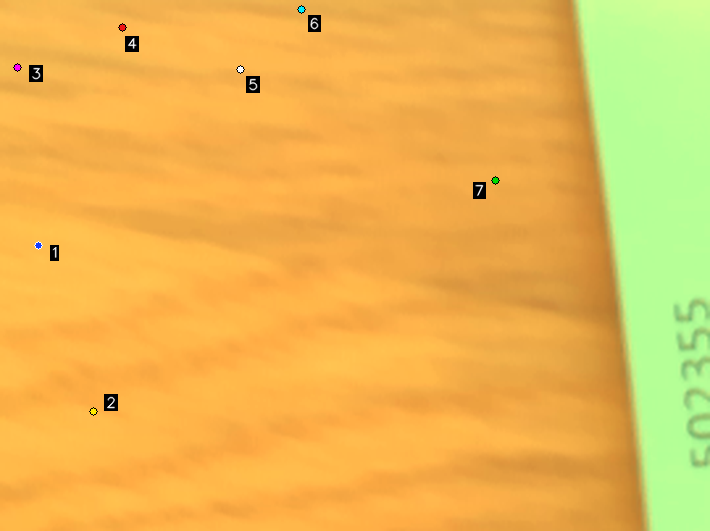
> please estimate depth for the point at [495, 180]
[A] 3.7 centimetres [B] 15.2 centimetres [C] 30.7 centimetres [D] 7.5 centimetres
B
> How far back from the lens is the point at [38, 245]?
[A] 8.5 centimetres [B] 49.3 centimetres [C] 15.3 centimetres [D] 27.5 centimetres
C
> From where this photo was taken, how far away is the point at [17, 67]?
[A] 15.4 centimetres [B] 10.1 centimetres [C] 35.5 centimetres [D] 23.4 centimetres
A
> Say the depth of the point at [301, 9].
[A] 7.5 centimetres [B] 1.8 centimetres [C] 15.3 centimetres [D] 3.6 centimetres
C
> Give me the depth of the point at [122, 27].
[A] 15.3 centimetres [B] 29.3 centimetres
A
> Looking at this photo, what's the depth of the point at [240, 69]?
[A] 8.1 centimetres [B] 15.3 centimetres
B
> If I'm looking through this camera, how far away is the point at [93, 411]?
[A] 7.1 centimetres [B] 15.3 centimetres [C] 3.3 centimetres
B
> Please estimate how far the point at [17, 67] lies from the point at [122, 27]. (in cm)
1.1 centimetres
